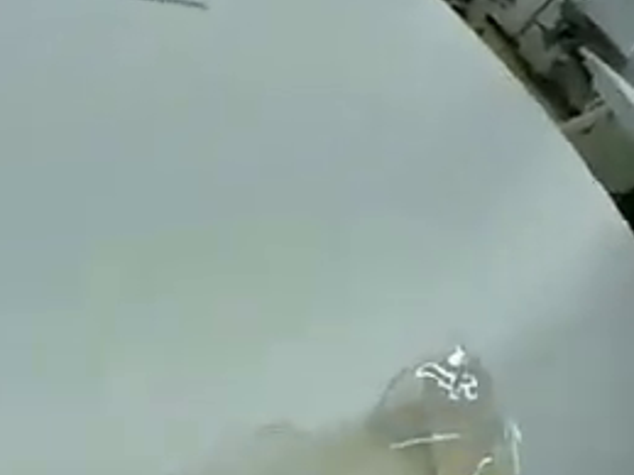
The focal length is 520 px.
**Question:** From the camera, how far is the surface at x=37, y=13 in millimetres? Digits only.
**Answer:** 221

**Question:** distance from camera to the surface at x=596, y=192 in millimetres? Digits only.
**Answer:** 513

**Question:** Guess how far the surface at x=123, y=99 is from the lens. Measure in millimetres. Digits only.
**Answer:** 214

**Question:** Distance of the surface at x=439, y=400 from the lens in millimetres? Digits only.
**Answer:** 201

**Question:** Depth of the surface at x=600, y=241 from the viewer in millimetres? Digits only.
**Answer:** 425

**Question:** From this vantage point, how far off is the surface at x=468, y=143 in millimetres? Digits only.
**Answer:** 383

